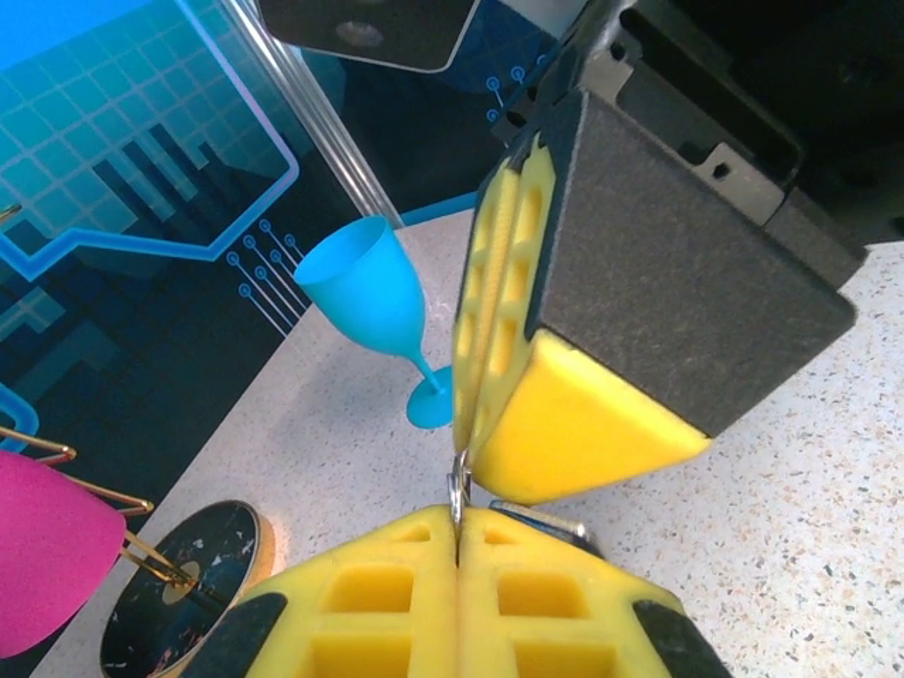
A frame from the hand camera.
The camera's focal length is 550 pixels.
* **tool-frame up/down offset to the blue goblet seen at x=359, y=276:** down by 6.0 centimetres
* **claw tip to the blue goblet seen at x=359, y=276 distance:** 30.1 centimetres
